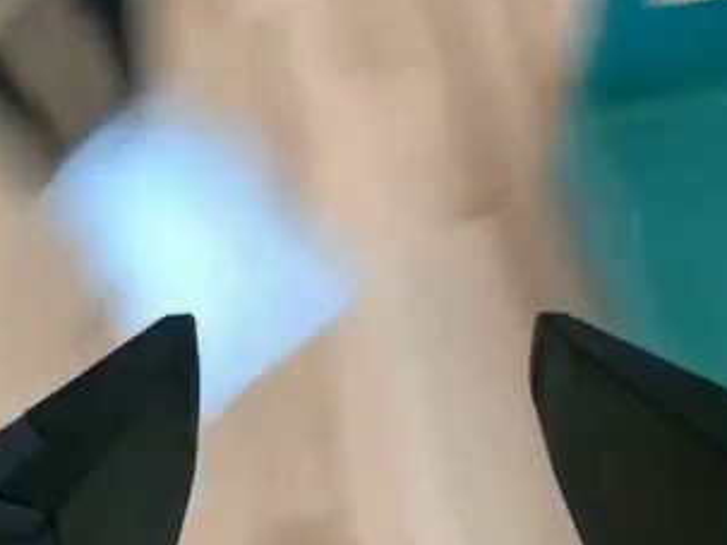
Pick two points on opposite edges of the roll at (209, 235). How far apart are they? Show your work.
Real span ≈ 10.8 cm
Opposite edges: (111, 305), (276, 189)
Span in pixels = √((276 − 111)² + (305 − 189)²) = 202 px
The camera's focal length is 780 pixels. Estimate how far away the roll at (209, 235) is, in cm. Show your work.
Depth = focal length × real span ÷ span in pixels = 780 × 10.8 ÷ 202 = 41.7 cm
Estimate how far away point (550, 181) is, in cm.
42.9
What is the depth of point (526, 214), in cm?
42.2
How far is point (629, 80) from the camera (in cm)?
41.4
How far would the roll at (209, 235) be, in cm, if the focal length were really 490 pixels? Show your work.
Depth = focal length × real span ÷ span in pixels = 490 × 10.8 ÷ 202 = 26.2 cm
